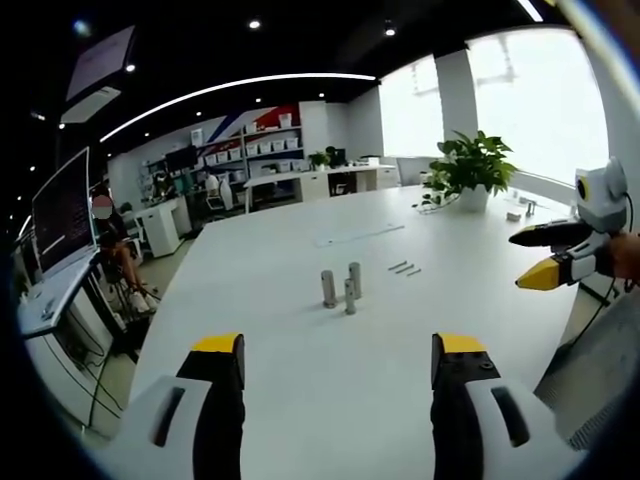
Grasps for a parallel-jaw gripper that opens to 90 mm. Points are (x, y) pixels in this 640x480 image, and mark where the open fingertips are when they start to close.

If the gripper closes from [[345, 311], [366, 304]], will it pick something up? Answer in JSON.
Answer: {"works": false, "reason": "misses"}

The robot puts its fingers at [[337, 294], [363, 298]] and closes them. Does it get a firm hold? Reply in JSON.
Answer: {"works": true}

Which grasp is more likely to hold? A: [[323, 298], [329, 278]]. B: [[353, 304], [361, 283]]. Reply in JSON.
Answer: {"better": "A", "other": "misses"}

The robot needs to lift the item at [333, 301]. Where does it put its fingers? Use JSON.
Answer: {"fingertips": [[317, 289], [340, 286]]}

